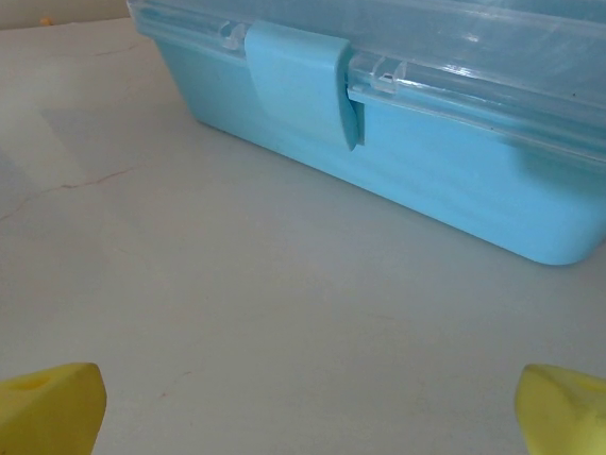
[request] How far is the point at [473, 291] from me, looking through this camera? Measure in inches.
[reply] About 6.9in
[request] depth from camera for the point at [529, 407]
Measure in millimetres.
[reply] About 89mm
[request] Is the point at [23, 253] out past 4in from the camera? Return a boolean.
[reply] True
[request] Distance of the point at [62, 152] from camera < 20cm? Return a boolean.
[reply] False
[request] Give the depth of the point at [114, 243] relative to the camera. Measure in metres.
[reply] About 0.223m
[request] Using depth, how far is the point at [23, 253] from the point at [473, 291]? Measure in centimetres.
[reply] About 23.7cm
